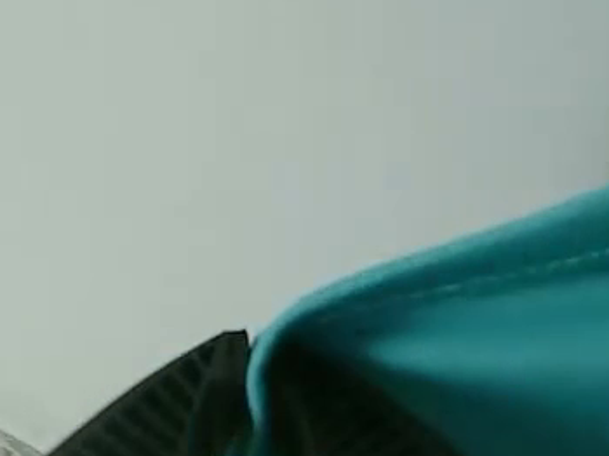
In camera coordinates, the spot at (366, 49) has a depth of 0.417 meters.
In this image, the depth of the spot at (80, 120) is roughly 0.435 meters.
A straight line from the spot at (366, 49) to the spot at (261, 164) would be 0.087 meters long.
Looking through the camera, the spot at (187, 112) is about 0.433 meters away.
From the lens, the spot at (261, 164) is about 0.444 meters away.
